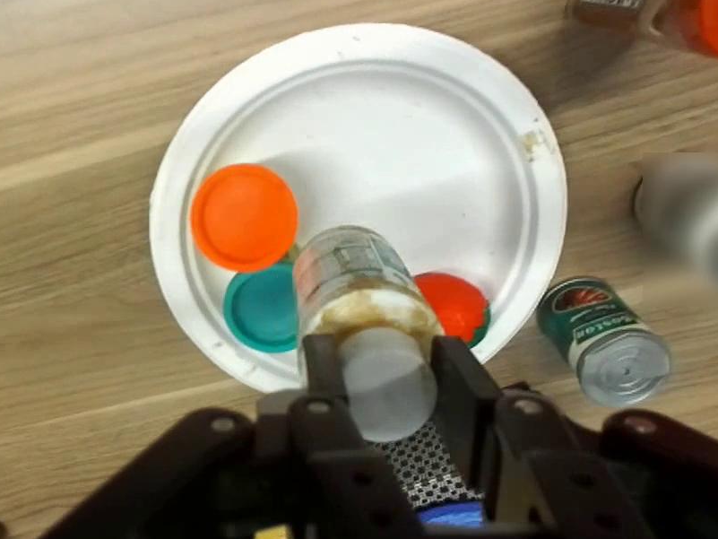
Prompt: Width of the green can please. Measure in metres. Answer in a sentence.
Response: The estimated width of the green can is 0.045 m.

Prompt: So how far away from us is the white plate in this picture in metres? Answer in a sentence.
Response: The depth at the white plate is 0.345 m.

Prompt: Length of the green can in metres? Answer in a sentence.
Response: The real-world length of the green can comes to approximately 0.076 m.

